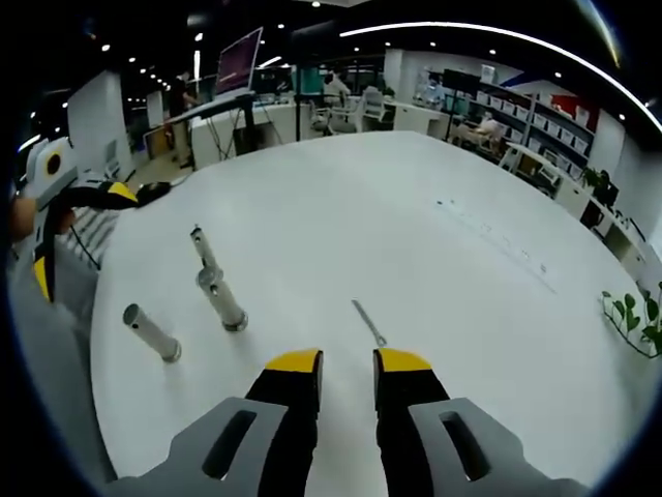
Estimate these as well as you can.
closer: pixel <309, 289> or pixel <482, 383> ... pixel <482, 383>
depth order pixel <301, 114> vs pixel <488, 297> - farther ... pixel <301, 114>
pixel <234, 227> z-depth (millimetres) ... 281
